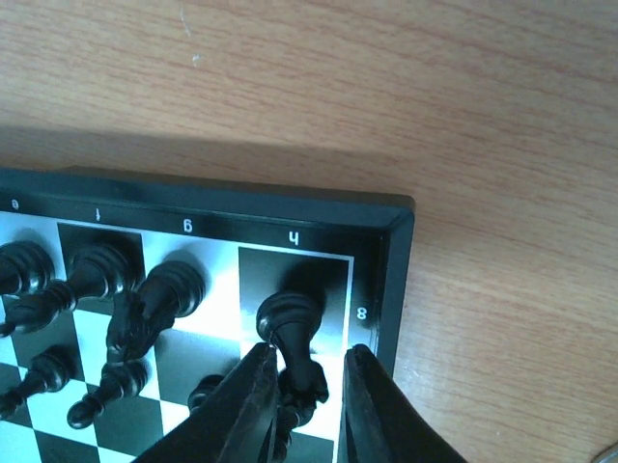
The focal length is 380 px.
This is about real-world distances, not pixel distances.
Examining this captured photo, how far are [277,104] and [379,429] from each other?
8.7 centimetres

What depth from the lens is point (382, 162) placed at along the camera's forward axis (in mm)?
106

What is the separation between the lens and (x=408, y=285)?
0.379 feet

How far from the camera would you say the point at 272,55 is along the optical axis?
105 mm

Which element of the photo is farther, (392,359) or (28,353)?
(28,353)

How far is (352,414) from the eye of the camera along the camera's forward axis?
76 mm

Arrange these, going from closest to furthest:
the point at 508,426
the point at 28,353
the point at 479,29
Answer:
the point at 479,29, the point at 508,426, the point at 28,353

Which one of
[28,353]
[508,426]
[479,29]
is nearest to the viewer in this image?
[479,29]

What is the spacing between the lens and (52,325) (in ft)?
0.445

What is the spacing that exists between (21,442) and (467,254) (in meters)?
0.198

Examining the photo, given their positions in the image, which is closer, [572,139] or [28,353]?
[572,139]

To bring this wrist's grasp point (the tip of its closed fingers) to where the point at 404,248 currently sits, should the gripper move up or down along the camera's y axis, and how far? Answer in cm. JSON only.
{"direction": "up", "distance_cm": 2.8}

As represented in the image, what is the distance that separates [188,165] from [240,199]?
0.030 meters

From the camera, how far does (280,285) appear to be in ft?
0.353

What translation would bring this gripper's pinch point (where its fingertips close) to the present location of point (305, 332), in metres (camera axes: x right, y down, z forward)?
(-0.002, -0.006, 0.003)

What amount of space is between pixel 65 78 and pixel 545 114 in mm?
144

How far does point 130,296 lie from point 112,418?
79 mm

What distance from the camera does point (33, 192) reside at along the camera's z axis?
0.119 m

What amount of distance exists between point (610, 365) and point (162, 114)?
0.153 metres

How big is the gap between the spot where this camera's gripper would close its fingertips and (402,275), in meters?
0.031

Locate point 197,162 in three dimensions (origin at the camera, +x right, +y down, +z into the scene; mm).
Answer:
(-35, -21, 120)

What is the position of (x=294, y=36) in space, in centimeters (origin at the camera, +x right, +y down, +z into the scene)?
(-0.4, -5.3, 10.2)

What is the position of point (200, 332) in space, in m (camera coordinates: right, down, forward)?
(-0.034, 0.033, 0.120)

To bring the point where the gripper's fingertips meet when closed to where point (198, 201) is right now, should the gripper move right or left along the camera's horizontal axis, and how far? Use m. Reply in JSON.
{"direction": "left", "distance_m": 0.032}

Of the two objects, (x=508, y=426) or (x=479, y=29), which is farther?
(x=508, y=426)

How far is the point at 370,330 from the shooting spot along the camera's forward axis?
105mm

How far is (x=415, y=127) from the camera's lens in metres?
0.102
